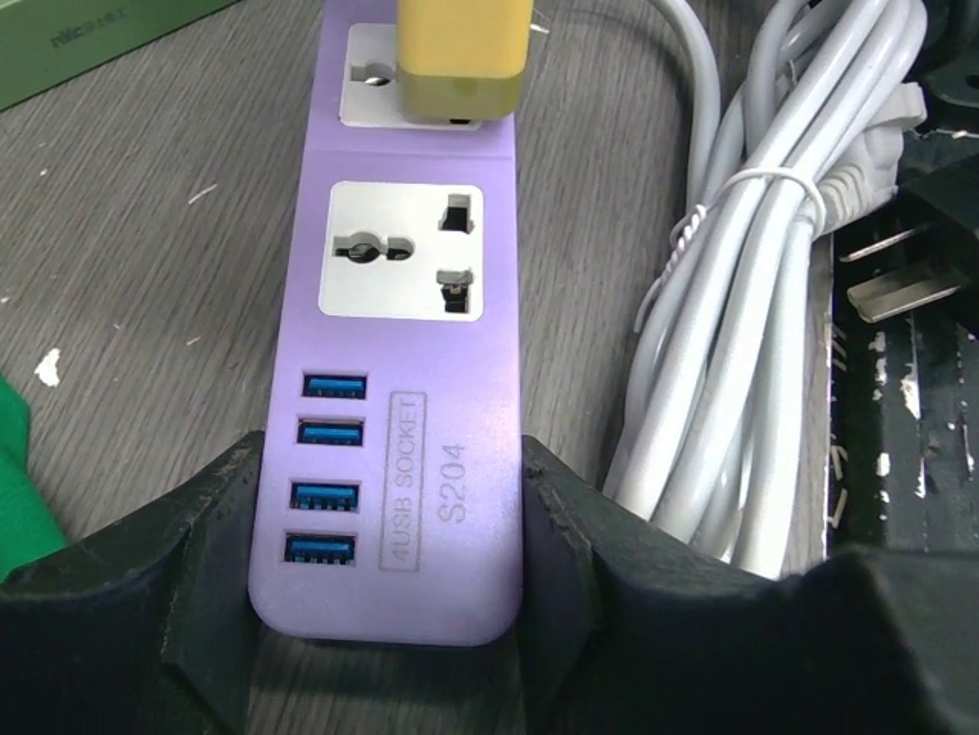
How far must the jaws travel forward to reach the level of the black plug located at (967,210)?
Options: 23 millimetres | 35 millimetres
35 millimetres

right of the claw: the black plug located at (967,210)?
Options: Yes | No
Yes

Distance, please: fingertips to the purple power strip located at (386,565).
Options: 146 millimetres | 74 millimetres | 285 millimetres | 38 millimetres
38 millimetres

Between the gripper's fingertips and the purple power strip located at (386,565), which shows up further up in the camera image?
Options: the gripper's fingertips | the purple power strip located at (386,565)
the gripper's fingertips

